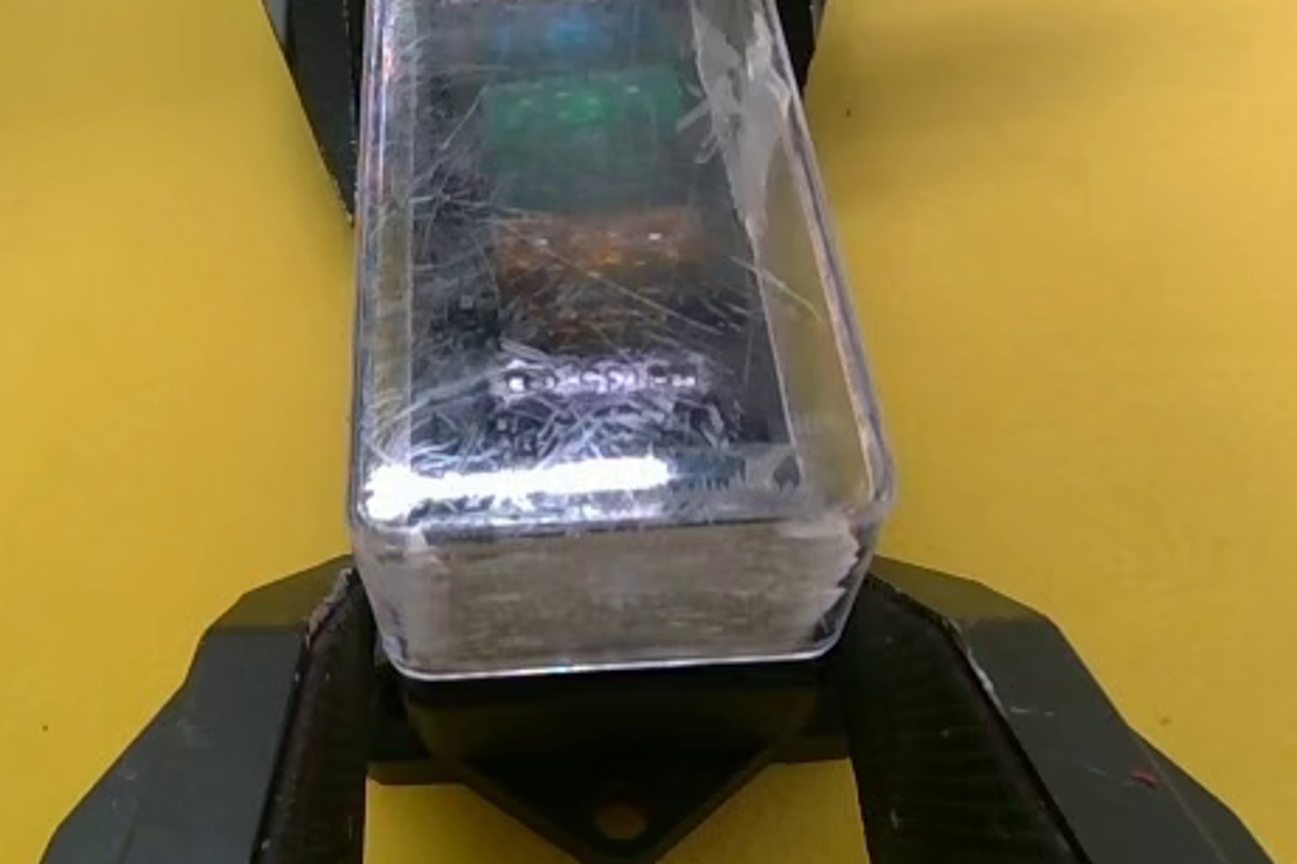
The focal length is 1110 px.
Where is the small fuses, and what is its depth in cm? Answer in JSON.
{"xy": [569, 108], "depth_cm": 10.3}
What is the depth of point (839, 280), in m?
0.088
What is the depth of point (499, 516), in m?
0.079
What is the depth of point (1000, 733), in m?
0.067
